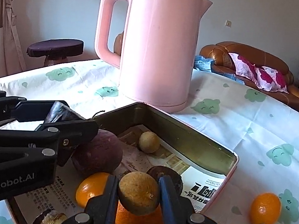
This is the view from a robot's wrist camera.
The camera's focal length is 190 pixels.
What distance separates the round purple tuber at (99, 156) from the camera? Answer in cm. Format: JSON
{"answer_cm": 16.7}
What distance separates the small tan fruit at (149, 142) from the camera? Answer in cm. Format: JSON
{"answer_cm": 22.4}
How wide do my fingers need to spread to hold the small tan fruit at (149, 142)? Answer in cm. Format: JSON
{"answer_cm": 2.8}
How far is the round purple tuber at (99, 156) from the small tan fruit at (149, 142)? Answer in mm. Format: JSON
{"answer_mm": 75}
